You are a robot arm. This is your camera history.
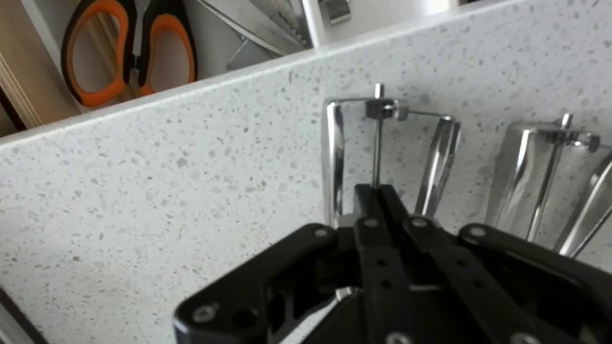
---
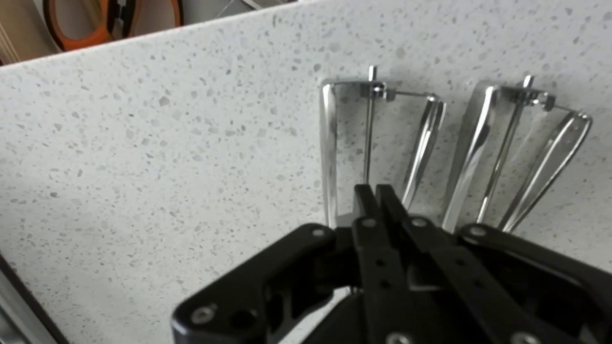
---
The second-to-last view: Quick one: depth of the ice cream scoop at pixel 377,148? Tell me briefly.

The camera is 6.5 inches from the ice cream scoop at pixel 377,148.

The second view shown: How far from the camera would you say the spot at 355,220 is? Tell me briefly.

The depth is 5.1 inches.

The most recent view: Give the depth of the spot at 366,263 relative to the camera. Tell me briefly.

Depth: 3.8 inches.

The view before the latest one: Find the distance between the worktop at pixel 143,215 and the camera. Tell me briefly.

Close to 7.3 inches.

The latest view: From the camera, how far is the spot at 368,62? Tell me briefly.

6.8 inches or so.

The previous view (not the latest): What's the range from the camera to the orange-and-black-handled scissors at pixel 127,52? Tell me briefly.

Its depth is about 10.2 inches.

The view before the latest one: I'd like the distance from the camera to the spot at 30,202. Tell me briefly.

About 7.1 inches from the camera.

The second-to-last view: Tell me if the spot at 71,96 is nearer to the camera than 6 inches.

no

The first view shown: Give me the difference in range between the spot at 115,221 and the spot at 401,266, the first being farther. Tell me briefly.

Something like 3.5 inches.

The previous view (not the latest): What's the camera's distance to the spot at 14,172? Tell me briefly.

Depth: 6.8 inches.

